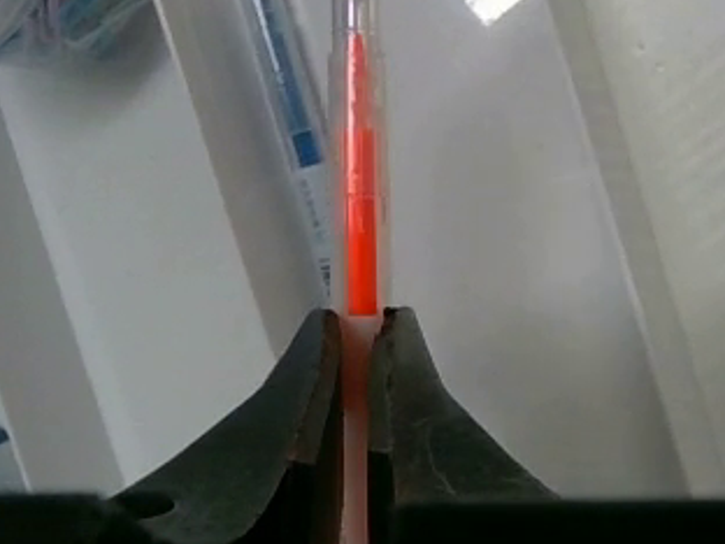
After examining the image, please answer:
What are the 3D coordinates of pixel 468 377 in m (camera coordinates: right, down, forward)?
(0.025, 0.025, 0.217)

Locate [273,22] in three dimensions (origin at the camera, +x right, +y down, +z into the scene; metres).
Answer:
(-0.021, -0.060, 0.217)

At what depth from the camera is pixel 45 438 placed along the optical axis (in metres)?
0.246

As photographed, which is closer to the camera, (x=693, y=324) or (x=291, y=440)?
(x=291, y=440)

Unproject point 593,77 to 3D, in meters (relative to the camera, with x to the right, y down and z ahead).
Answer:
(0.049, -0.041, 0.190)

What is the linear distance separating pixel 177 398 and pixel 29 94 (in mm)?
92

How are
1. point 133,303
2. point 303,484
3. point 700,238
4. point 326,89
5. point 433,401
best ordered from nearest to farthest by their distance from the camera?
point 303,484 < point 433,401 < point 700,238 < point 326,89 < point 133,303

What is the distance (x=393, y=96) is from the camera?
210 mm

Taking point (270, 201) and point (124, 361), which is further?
point (124, 361)

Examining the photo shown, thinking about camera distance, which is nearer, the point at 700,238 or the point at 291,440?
the point at 291,440

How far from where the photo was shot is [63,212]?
25.4cm

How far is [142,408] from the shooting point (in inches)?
10.12

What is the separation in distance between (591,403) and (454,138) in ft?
0.220

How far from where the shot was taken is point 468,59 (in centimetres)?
20.2

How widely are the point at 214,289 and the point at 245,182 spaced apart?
0.042 metres

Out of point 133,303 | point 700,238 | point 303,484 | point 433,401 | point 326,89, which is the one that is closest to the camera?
point 303,484

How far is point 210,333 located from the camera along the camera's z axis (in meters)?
0.244

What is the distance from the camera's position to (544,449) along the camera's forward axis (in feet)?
0.701

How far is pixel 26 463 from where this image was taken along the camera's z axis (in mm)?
239

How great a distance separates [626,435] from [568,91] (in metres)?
0.077

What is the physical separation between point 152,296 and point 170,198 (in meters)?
0.028

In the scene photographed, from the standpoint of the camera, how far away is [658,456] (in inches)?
8.01

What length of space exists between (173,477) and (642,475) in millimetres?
148
